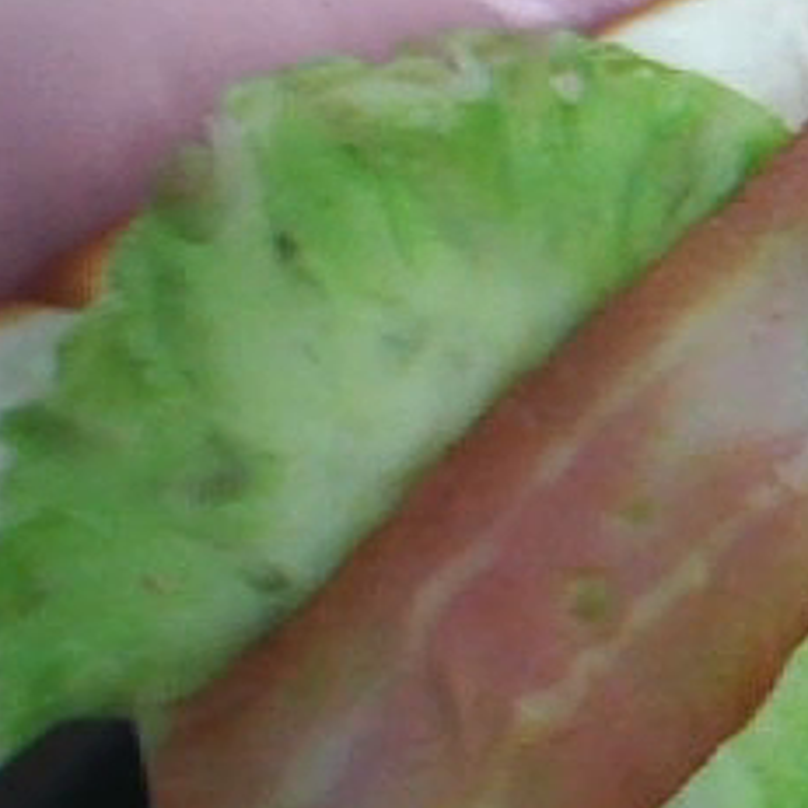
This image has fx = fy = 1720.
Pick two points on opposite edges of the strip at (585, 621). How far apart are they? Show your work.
True size ~ 4.4 cm
Opposite edges: (422, 480), (723, 741)
Apparent size = sqrt((723 - 422)**2 + (741 - 480)**2) = 398 px
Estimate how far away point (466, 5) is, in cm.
21.2
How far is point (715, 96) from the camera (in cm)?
19.6
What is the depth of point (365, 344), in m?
0.18
